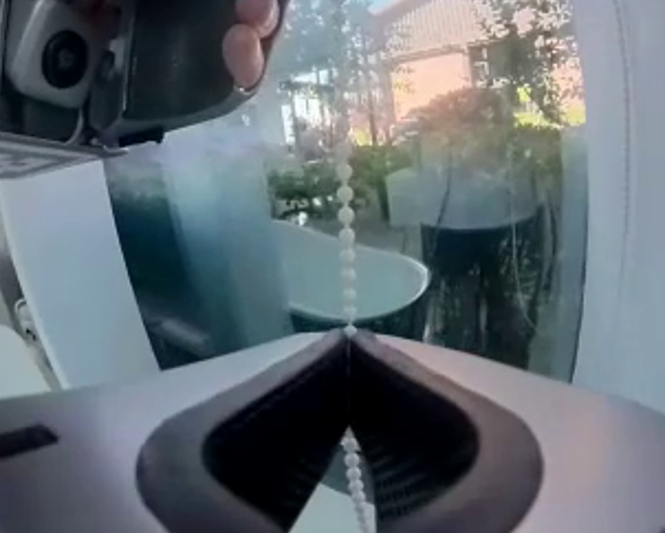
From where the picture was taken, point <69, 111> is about 92 millimeters away.
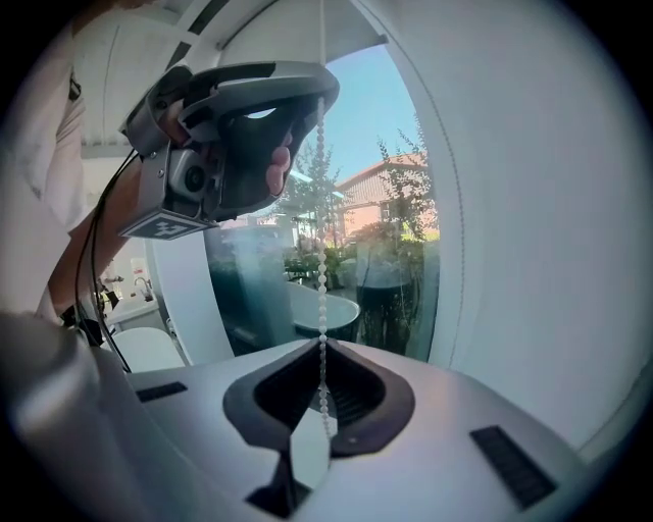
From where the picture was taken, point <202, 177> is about 88 millimeters away.
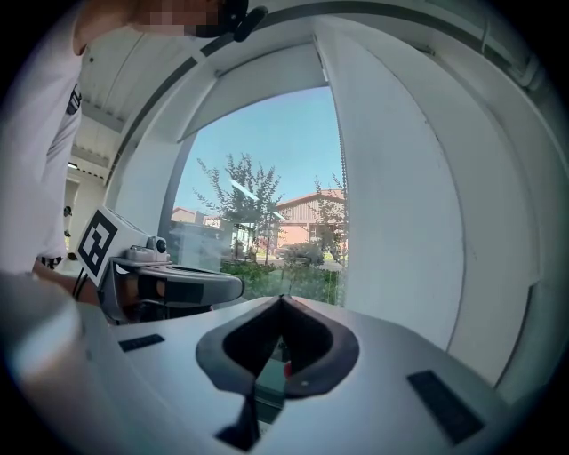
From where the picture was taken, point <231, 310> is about 78 millimeters away.
